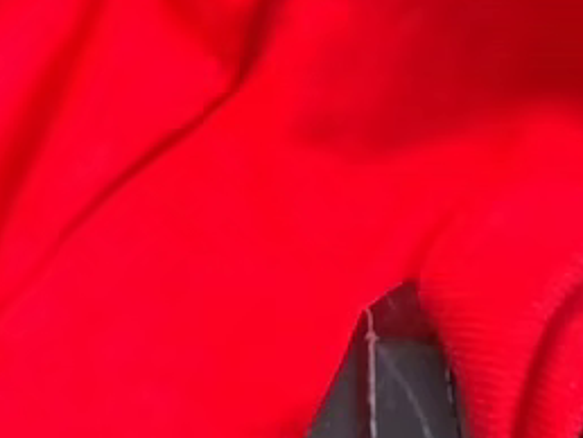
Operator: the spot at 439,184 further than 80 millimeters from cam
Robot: Yes
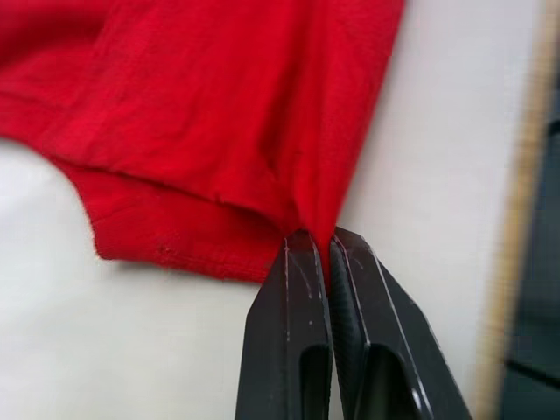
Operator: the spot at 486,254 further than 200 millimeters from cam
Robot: No
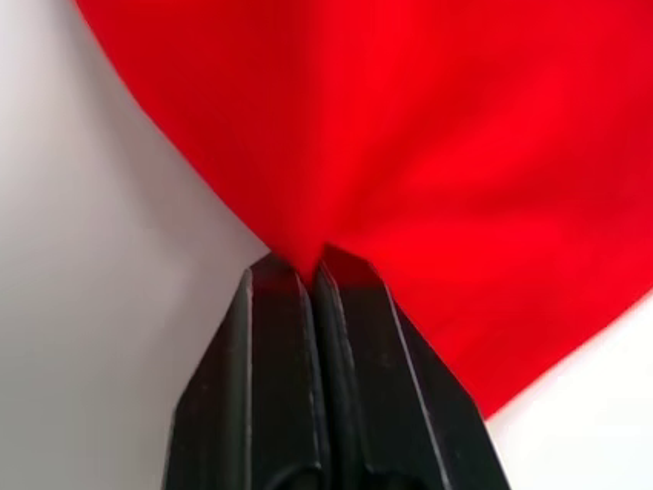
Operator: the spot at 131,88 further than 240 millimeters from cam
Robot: No
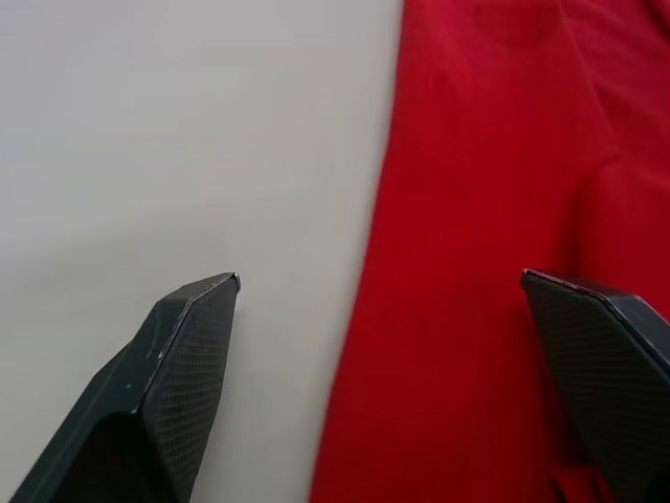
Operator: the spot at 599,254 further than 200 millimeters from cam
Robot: No
